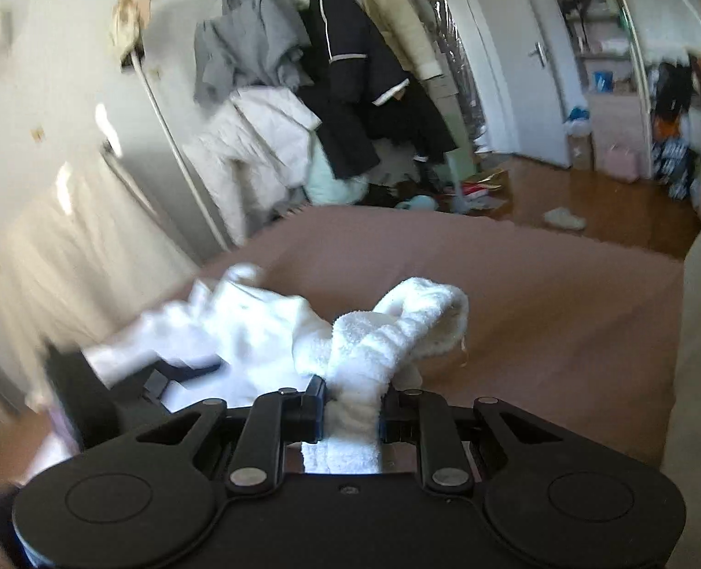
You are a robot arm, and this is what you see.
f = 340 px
Prompt: Tell me the distance between the camera and point [233, 123]. A rough figure will do.
Response: 4 feet

Prompt: Guess how far point [79, 183] is from the lens. A rough figure will do.
Response: 3 feet

Prompt: Given 2.1 feet, is point [178, 64] nearer the camera than that? (yes/no)
Response: No

Prompt: is the camera less than 10 feet away from point [298, 153]
(yes/no)
Response: Yes

Prompt: Determine whether point [505, 153] is positioned at a distance of less than 4 feet from the camera. (yes/no)
Response: No

Prompt: I'd like the distance from the camera to point [320, 152]. A rough figure will do.
Response: 4 feet

Prompt: I'd like to know the distance between point [233, 123] and point [298, 153]. A rough figure will do.
Response: 1 foot

